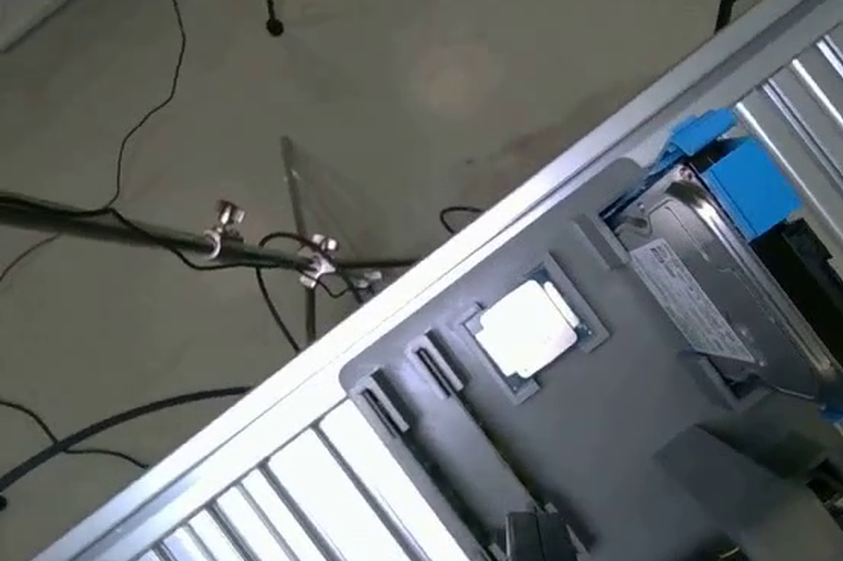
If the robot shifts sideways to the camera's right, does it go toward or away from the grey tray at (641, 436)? Toward.
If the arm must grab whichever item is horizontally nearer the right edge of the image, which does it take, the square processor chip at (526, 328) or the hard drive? The hard drive.
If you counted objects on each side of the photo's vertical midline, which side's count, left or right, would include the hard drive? Right.
